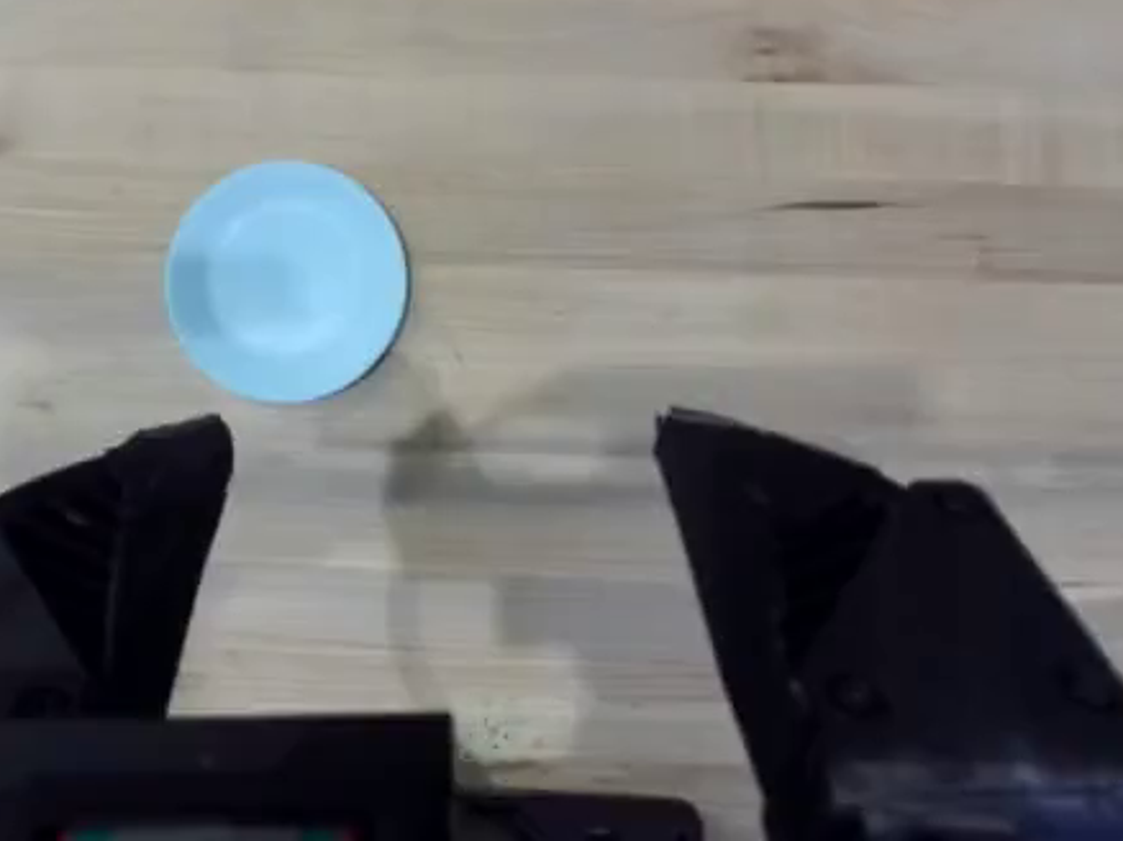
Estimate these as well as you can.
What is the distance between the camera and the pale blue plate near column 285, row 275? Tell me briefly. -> Measured from the camera, the pale blue plate near column 285, row 275 is 44.7cm away.
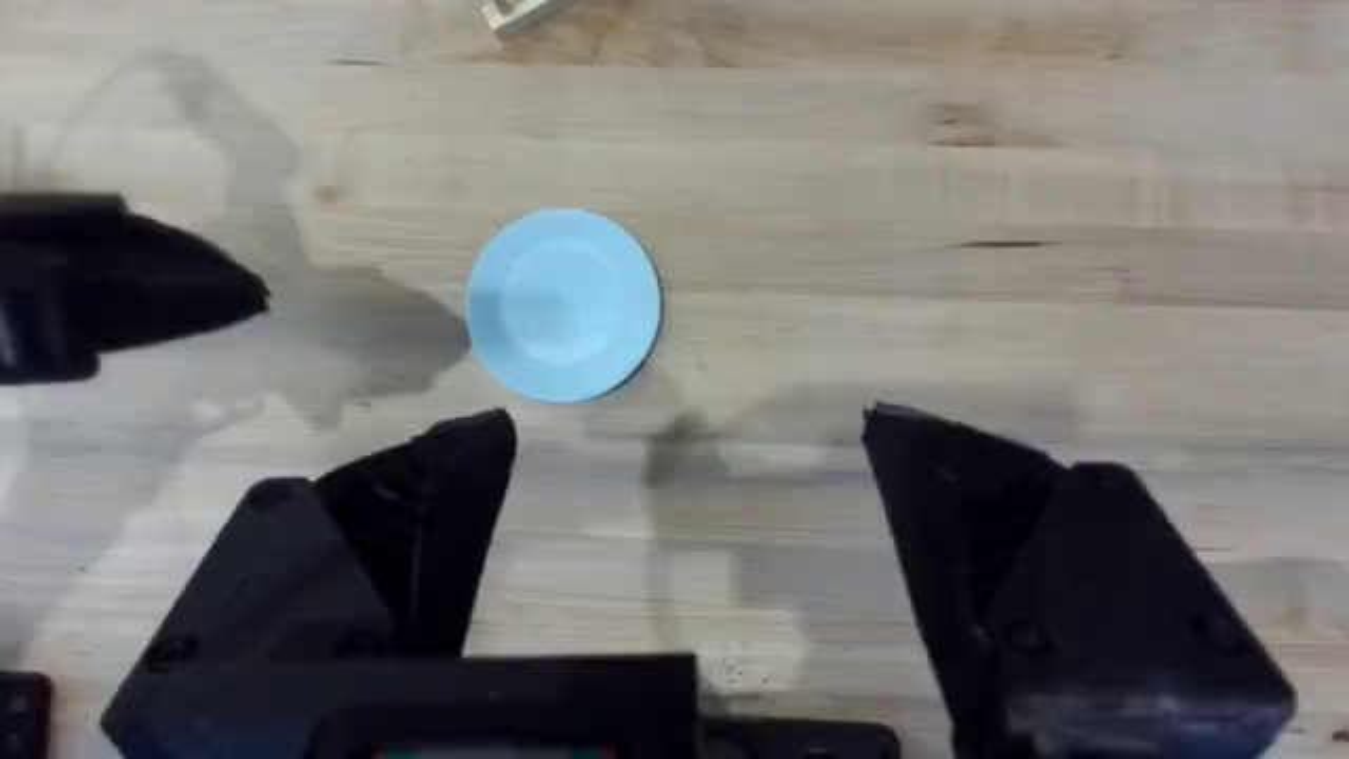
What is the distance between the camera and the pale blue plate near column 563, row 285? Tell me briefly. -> Measured from the camera, the pale blue plate near column 563, row 285 is 45.3cm away.
